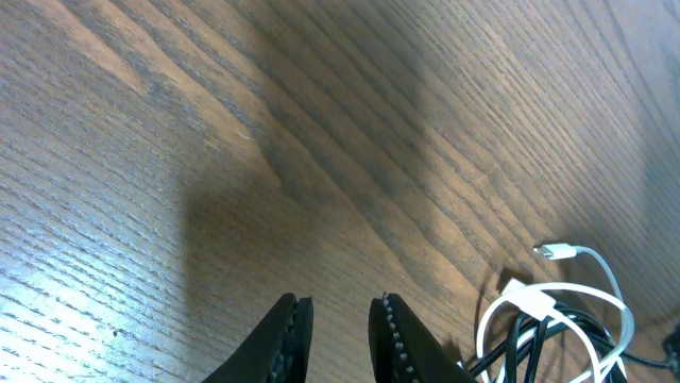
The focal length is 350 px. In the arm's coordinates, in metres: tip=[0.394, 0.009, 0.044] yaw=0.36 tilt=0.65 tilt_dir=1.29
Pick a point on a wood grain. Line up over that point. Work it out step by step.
Wood grain: at (336, 150)
Spot straight below the gripper: (286, 277)
Gap right in the image ~ 0.022 m
Gap up in the image ~ 0.055 m
Image right, in the arm's axes = (cos(yaw), sin(yaw)) = (cos(0.36), sin(0.36)) = (0.936, 0.352)
Image up, in the arm's axes = (-sin(yaw), cos(yaw)) = (-0.352, 0.936)
Move = gap right * image right + gap up * image up = 0.022 * (0.936, 0.352) + 0.055 * (-0.352, 0.936) = (0.001, 0.059) m
New position = tip + move = (0.394, 0.009) + (0.001, 0.059) = (0.395, 0.068) m
Distance to move = sqrt(0.001**2 + 0.059**2) = 0.059 m
Lined up before moving (within 0.02 m)? 0.059 >= 0.02, so no
